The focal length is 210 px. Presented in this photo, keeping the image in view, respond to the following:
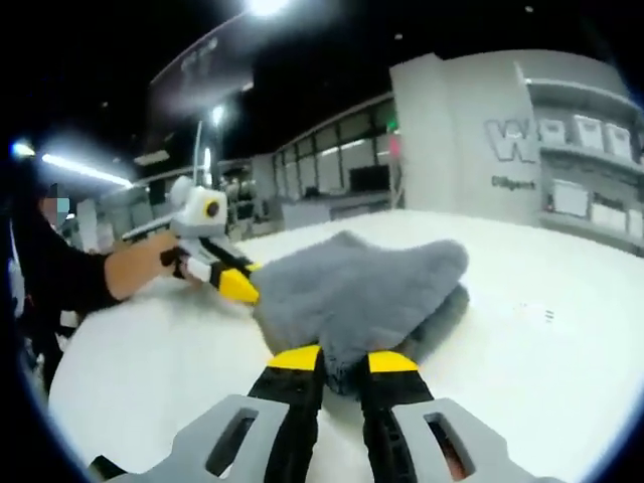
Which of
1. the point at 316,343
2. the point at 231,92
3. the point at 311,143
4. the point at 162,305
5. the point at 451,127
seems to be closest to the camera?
the point at 316,343

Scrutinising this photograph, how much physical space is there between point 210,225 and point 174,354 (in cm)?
18.1

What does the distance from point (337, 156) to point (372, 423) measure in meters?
4.865

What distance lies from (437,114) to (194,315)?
9.281 feet

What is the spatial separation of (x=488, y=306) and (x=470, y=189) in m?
2.550

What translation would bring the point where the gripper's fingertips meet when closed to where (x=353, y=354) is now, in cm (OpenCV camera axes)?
(-0.2, -0.3, -2.9)

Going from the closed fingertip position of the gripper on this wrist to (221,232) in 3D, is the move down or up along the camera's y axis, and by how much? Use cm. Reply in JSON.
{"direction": "up", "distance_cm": 8.2}

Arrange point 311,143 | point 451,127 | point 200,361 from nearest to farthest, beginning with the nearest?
point 200,361, point 451,127, point 311,143

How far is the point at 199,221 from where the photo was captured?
24.8cm

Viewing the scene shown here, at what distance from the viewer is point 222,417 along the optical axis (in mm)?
49

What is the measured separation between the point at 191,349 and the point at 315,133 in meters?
5.452

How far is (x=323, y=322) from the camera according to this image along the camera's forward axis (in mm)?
125

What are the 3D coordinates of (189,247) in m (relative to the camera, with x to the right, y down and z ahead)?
(-0.194, -0.005, 0.236)

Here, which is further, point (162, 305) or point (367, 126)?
point (367, 126)

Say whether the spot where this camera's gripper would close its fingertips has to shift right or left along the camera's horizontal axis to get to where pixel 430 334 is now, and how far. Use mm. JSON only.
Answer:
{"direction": "right", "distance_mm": 78}

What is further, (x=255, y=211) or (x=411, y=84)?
(x=255, y=211)

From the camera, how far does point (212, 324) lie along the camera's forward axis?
21.8 centimetres

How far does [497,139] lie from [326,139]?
3.751m

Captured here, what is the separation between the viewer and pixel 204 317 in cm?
23.2

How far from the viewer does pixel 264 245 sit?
0.568 meters

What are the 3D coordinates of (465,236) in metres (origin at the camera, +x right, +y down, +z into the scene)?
(0.329, -0.035, 0.473)

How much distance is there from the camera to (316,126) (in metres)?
4.554

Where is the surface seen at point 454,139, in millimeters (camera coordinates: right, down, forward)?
(1411, -1329, 2015)

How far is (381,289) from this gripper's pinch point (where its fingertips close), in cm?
3.6

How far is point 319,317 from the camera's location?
130mm

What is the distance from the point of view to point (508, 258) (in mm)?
314

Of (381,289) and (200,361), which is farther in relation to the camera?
(200,361)
